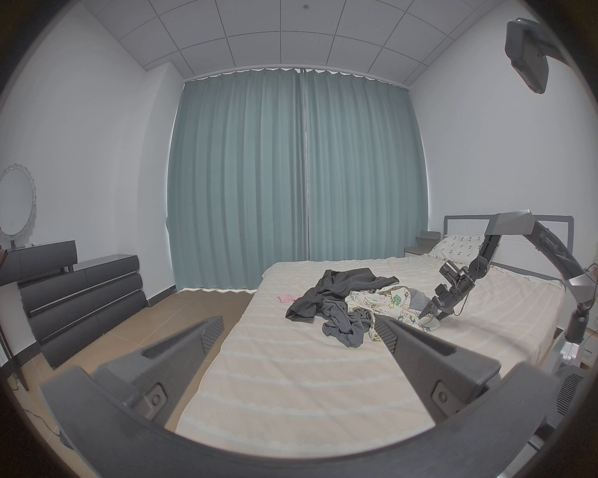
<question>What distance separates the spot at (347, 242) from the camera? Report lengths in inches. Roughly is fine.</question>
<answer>71</answer>
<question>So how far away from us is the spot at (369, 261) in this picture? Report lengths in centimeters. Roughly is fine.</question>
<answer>144</answer>
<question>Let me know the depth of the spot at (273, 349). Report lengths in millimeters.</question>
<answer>416</answer>
